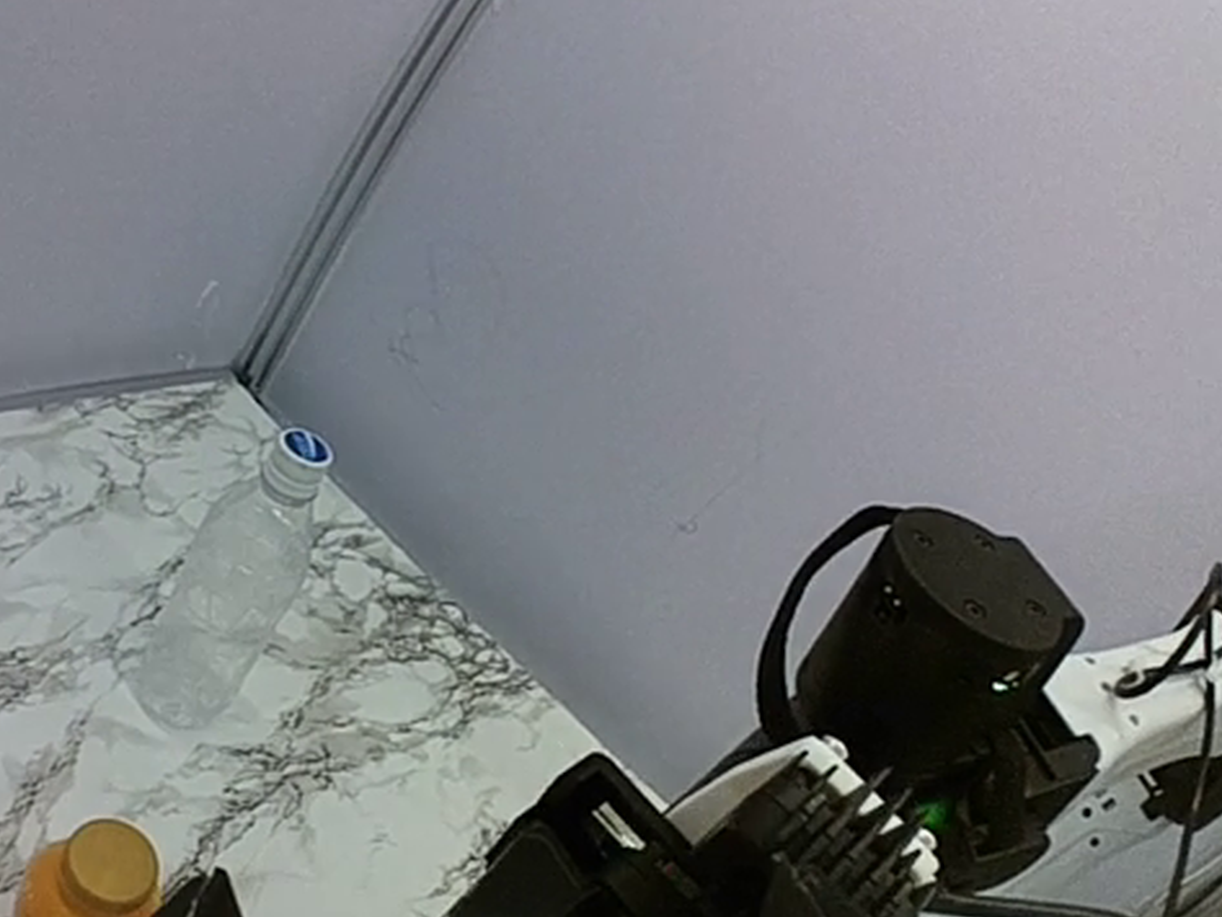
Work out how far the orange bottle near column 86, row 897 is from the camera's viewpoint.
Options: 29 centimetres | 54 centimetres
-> 29 centimetres
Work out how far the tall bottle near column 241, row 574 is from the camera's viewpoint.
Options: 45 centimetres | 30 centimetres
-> 45 centimetres
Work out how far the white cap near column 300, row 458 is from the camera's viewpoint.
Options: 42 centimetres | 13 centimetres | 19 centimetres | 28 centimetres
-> 42 centimetres
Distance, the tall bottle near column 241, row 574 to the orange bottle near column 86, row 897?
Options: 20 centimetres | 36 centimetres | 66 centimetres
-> 20 centimetres
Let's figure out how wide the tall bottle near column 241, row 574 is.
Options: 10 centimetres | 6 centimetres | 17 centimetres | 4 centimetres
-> 6 centimetres
